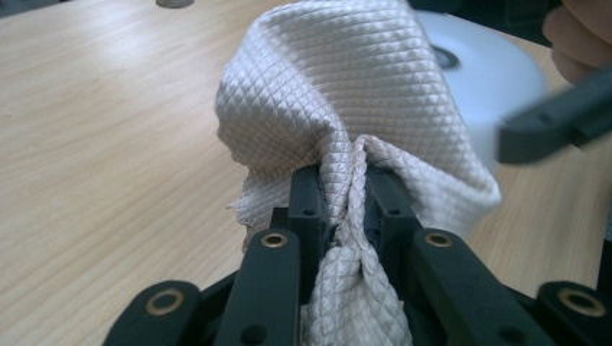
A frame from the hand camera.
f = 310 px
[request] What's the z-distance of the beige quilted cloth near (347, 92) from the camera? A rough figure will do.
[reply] It's 9 cm away.
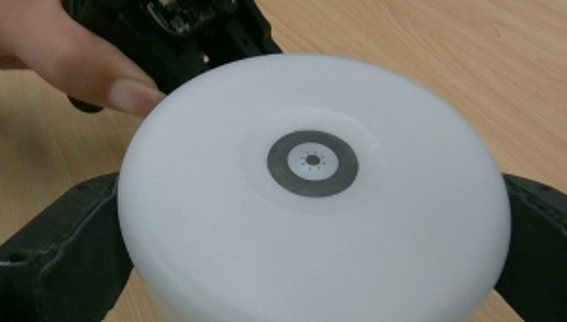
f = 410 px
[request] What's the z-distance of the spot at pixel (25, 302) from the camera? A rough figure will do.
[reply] It's 6 cm away.
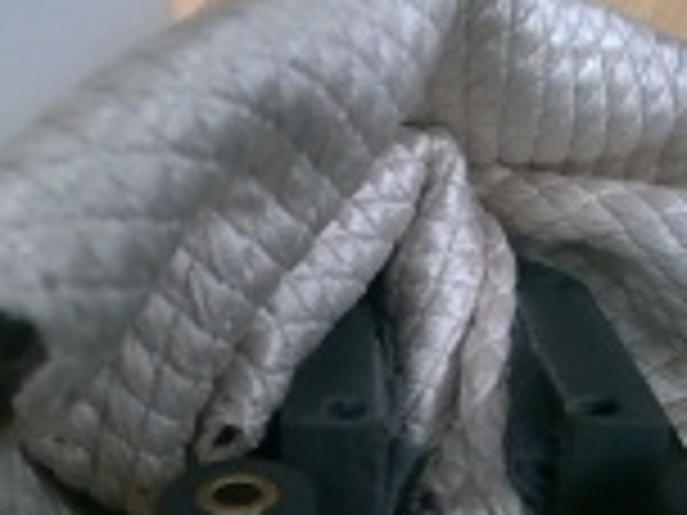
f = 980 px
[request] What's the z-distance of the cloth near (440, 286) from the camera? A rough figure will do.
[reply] It's 9 cm away.
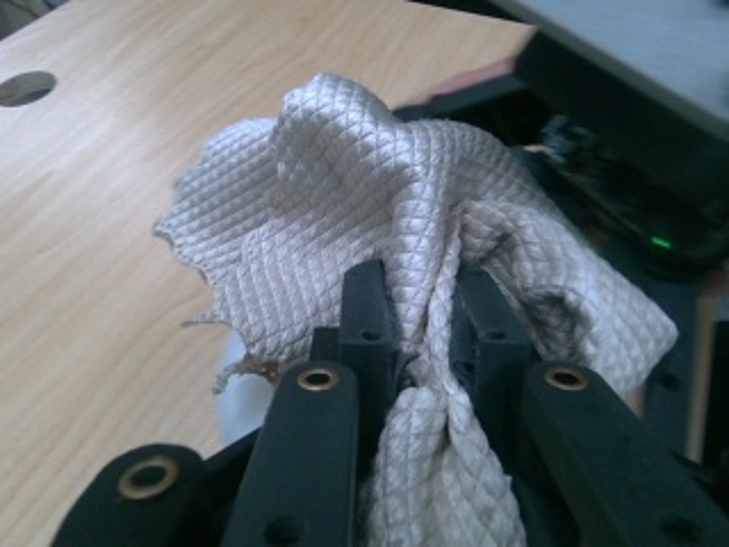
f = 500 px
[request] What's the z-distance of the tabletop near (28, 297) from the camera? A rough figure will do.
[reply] It's 28 cm away.
